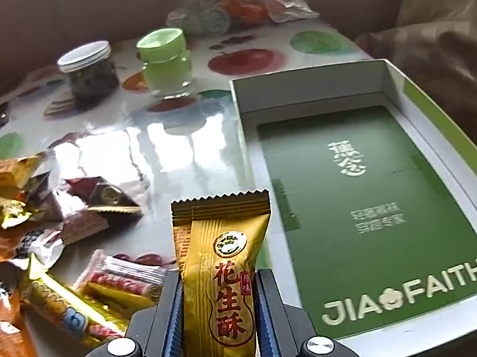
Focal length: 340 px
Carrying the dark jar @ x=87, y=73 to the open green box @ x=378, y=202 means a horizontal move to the right in the frame.
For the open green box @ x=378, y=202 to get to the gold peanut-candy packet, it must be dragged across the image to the left.
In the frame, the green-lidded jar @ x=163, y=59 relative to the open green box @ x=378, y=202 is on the left.
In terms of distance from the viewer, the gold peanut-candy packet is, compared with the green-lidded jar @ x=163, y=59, closer.
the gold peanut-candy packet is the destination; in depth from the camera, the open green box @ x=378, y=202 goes closer
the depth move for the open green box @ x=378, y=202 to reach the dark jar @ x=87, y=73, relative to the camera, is farther
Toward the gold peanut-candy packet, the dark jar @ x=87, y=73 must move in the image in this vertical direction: down.
